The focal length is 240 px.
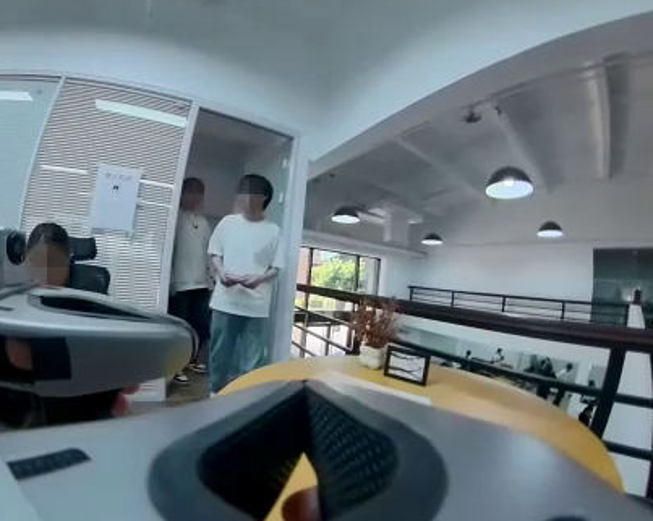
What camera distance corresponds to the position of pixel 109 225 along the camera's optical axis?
1.211 m

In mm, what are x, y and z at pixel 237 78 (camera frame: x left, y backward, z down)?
(686, -1619, -1477)

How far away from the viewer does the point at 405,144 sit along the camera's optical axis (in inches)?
135.93

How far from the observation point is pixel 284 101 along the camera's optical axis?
6.089 ft

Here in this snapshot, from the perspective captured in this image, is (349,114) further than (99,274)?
Yes

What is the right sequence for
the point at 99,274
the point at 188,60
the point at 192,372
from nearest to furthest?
the point at 99,274, the point at 188,60, the point at 192,372

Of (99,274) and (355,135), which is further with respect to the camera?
(355,135)

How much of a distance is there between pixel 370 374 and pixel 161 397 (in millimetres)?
1550

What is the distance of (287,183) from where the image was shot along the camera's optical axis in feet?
6.272

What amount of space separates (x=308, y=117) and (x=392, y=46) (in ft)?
3.061

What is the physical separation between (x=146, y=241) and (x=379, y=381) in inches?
62.08

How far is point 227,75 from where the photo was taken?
1573 mm

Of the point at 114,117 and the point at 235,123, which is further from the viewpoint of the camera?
the point at 235,123

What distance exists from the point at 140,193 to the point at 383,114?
1.636 metres

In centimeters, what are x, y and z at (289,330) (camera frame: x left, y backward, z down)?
(29.4, -189.5, 56.7)

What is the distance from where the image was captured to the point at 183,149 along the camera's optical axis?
1458 millimetres

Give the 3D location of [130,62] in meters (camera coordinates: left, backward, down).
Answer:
(1.373, -1.141, -1.457)

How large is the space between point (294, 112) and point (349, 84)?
0.526 metres

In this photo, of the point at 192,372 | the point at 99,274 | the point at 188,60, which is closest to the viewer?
the point at 99,274

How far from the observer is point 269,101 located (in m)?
1.787

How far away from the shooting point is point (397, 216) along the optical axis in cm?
456.9

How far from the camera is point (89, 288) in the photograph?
0.946 metres

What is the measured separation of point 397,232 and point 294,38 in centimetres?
354.9
